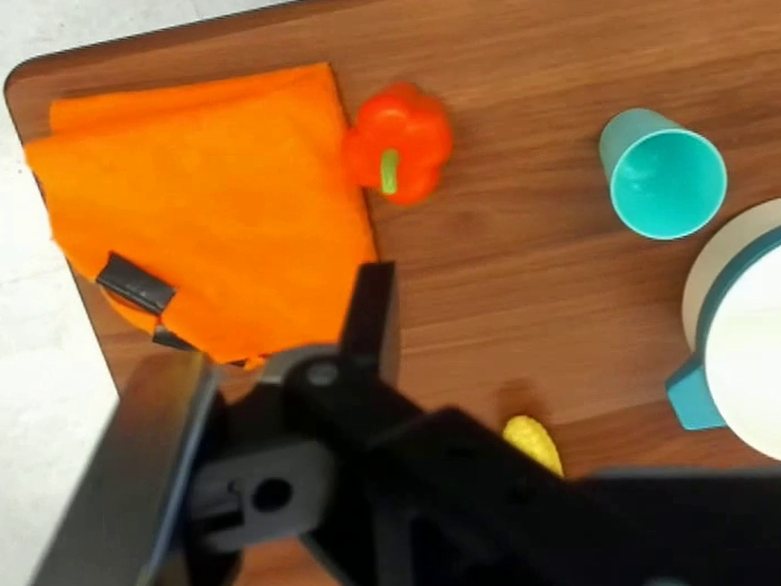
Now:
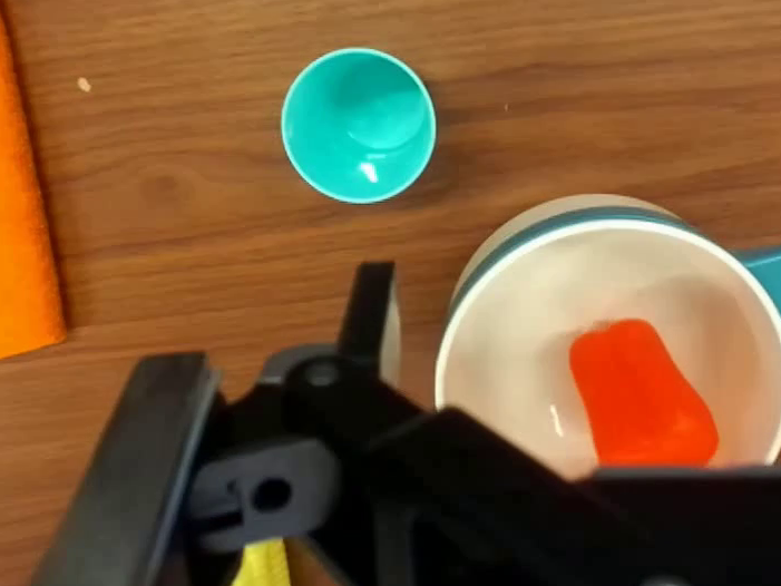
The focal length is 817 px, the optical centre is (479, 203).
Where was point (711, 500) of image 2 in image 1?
on the gripper
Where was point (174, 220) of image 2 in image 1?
[472, 244]
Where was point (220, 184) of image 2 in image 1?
[508, 215]
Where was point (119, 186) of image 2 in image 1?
[429, 222]
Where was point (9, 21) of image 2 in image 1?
[344, 104]
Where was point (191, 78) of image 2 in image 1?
[486, 136]
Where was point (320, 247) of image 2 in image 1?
[585, 257]
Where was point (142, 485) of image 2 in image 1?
on the gripper
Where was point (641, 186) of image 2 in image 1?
out of view
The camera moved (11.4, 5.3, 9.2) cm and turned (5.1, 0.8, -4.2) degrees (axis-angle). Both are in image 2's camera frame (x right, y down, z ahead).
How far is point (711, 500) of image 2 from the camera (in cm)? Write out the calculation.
Match in image 1: it moves with the camera, so can't triangulate
Depth by eye ≈ 9.2 cm
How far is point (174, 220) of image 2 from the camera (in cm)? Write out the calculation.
Match in image 1: (472, 244)
Lens distortion: small
Corrected for the turn = (472, 244) rotated by (-5.1, -0.8, 4.2) degrees = (455, 316)
Parallax in x = 455 - 174 = 281 px
Pixels from centre = 455 - 479 = -24 px
Depth = (focal length * move right - pixels from centre * move ahead) / parallax = (817 * 11.4 - (-24) * 9.2) / 281 = (9313.8 - (-220.8)) / 281 = 9534.6 / 281 = 33.9 cm
